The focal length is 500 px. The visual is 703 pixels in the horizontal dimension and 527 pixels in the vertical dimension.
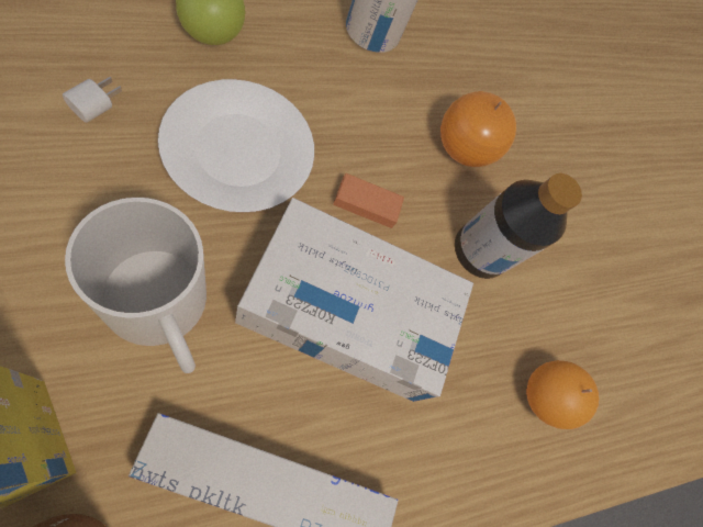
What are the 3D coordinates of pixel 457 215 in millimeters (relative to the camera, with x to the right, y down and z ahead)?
(110, -50, 516)

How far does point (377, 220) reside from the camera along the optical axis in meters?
0.483

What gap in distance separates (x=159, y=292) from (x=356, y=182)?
8.05 inches

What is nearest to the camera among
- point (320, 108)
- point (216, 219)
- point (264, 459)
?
point (264, 459)

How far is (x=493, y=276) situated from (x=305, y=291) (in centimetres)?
20.7

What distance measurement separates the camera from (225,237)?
446 mm

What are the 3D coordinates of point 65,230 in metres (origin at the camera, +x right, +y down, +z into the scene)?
(-0.239, -0.028, 0.414)

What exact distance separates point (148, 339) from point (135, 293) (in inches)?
1.97

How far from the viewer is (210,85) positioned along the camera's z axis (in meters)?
0.476

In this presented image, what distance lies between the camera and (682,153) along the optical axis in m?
0.633

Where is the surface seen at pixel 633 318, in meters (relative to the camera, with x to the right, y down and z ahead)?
(0.301, 0.059, 0.528)

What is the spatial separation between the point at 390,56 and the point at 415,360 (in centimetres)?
35.9

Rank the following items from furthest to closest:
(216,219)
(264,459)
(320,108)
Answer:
(320,108)
(216,219)
(264,459)

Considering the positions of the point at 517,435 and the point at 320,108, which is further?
the point at 320,108

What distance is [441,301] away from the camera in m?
0.412

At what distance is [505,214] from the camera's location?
415 mm

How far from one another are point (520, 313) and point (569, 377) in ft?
0.284

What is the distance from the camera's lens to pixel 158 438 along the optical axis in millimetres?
350

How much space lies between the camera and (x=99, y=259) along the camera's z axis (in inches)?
14.60

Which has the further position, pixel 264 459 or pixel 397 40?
pixel 397 40

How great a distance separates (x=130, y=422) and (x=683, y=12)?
90.0 centimetres

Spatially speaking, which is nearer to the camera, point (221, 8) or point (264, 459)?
point (264, 459)

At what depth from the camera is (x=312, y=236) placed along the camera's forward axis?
40.2 cm
